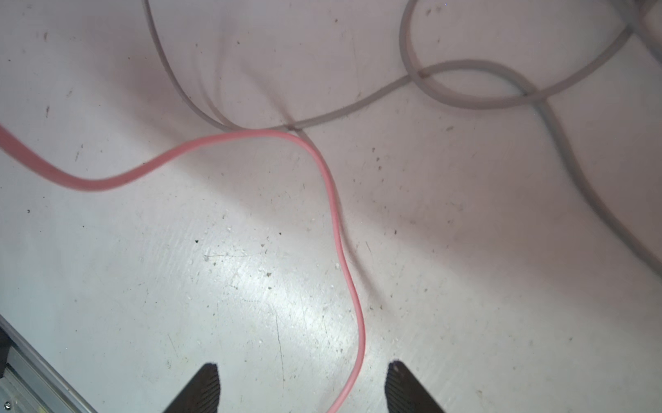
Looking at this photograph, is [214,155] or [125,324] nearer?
[214,155]

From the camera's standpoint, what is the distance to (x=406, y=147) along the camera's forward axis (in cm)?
17.4

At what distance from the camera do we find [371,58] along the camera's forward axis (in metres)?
0.18

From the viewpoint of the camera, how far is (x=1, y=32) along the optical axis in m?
0.26

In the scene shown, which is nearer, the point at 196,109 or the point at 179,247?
the point at 196,109

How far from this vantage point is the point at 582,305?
6.17 inches

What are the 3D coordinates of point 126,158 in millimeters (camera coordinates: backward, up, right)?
(-224, 39, -178)

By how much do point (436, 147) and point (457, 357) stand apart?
118 mm

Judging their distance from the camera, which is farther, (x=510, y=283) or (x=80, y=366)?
(x=80, y=366)

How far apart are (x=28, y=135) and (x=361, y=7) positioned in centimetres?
33.7

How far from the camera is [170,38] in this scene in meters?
0.21

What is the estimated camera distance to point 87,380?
24.7 cm

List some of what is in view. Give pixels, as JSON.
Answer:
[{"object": "slack pink cable", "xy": [333, 214]}]

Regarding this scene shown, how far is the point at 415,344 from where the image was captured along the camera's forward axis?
6.92 inches

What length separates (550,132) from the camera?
0.16m

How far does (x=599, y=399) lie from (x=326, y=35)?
247 mm

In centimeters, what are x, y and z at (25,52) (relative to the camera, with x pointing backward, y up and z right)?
(-24.9, 14.3, -30.2)

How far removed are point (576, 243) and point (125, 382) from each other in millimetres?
358
